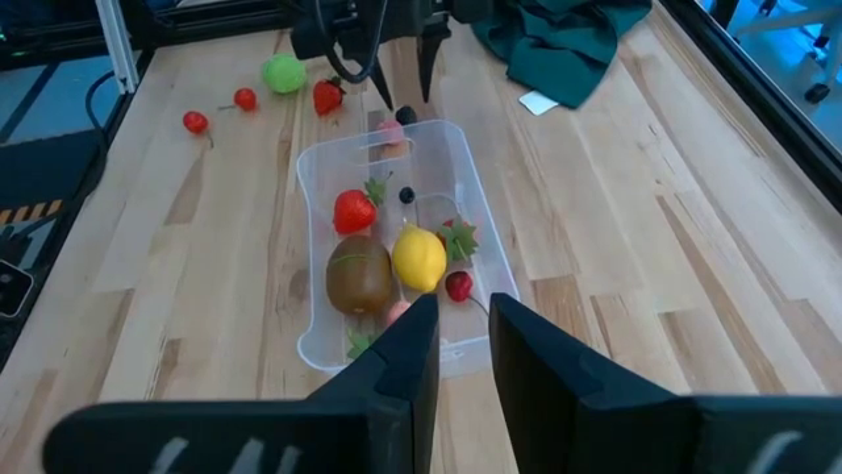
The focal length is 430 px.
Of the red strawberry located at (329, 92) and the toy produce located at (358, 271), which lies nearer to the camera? The toy produce
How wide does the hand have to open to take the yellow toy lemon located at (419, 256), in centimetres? Approx. 4 cm
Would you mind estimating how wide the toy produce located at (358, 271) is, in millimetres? Approx. 50 mm
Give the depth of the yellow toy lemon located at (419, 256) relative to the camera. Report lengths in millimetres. Approx. 328 mm
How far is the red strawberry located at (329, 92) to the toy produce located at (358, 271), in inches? Approx. 11 in
